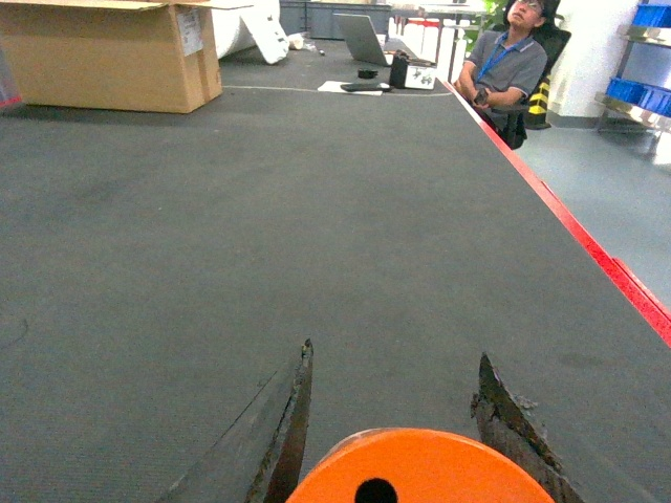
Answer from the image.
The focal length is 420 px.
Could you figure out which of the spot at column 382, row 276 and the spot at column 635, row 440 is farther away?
The spot at column 382, row 276

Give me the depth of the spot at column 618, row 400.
37.1cm

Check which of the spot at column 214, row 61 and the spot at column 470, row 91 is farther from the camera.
The spot at column 470, row 91

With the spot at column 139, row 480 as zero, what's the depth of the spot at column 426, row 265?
24.7cm

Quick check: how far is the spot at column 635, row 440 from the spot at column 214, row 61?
130.8cm

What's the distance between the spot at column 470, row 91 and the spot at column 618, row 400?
225.1cm

